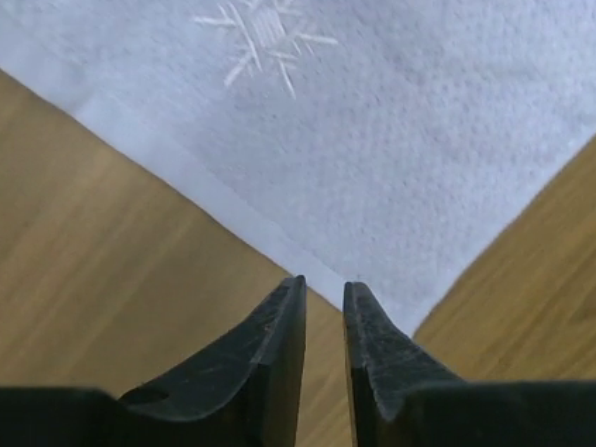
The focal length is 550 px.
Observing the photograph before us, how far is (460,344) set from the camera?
22.6 cm

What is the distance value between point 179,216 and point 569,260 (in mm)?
155

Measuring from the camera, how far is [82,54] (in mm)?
181

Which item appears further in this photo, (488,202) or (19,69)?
(488,202)

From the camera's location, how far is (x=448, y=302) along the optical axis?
0.22m

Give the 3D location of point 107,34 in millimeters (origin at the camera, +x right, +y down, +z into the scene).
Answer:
(-60, -60, 180)

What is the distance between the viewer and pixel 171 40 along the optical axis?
0.595 ft

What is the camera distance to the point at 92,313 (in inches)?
8.30

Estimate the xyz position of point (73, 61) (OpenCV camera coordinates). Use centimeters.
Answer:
(-7.1, -5.2, 18.2)

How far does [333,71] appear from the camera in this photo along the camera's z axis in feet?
0.61

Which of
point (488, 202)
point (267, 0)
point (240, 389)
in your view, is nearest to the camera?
point (240, 389)

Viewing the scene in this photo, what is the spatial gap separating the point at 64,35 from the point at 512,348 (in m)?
0.21

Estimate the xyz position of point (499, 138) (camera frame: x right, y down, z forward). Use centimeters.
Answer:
(7.4, -3.1, 19.8)

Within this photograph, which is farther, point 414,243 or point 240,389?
point 414,243

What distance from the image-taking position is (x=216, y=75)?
186 millimetres

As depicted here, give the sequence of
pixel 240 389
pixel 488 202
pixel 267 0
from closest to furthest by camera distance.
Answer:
pixel 240 389 → pixel 267 0 → pixel 488 202

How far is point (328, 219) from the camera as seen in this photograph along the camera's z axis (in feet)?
0.67

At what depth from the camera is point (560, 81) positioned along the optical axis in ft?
0.63

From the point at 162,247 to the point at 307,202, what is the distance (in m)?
0.06

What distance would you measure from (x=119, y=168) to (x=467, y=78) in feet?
0.41

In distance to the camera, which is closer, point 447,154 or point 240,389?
point 240,389

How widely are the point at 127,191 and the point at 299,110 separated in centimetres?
6.6

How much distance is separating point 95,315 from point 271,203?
78mm
